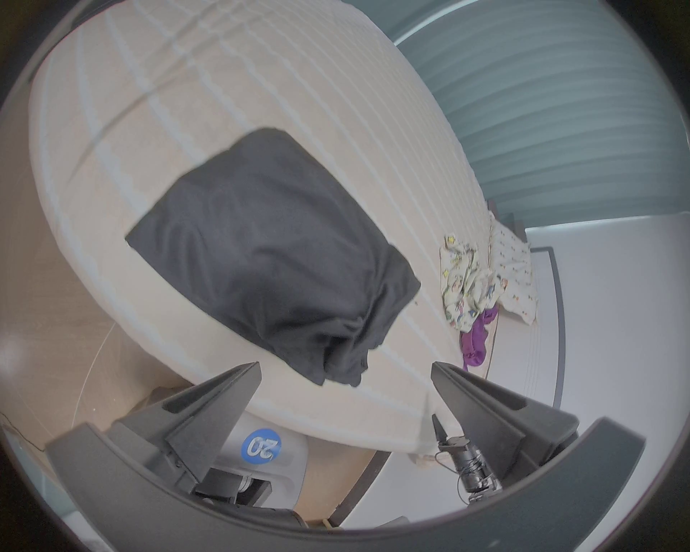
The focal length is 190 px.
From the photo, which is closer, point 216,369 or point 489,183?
point 216,369

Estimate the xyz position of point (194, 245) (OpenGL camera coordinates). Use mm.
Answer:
(-130, 27, -134)

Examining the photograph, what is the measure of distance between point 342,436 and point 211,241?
0.325 m

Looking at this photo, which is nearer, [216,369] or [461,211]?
[216,369]

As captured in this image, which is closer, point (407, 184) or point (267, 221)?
point (267, 221)

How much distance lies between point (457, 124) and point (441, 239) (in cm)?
125.6

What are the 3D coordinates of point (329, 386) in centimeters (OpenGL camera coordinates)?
(-2.0, -14.7, -22.7)

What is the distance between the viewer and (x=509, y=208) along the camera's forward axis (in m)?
1.259

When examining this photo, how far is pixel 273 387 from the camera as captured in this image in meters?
0.182

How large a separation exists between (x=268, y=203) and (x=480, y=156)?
5.470 feet

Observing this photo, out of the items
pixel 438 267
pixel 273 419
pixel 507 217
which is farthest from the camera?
pixel 507 217

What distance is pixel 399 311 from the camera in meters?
0.292

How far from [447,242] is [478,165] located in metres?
1.280

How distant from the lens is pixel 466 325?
0.468m

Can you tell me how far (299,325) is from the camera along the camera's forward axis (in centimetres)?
19.6

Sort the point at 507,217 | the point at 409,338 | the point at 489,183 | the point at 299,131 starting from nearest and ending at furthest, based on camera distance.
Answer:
the point at 299,131, the point at 409,338, the point at 489,183, the point at 507,217

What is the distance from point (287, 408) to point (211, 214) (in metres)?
0.229

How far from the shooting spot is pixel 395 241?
33.4 cm

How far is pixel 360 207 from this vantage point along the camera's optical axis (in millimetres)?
248

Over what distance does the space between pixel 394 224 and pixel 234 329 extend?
306 mm

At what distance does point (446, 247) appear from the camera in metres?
0.488

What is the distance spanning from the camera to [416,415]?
371mm

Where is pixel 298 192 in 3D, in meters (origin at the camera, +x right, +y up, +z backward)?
(-0.052, 0.095, -0.198)
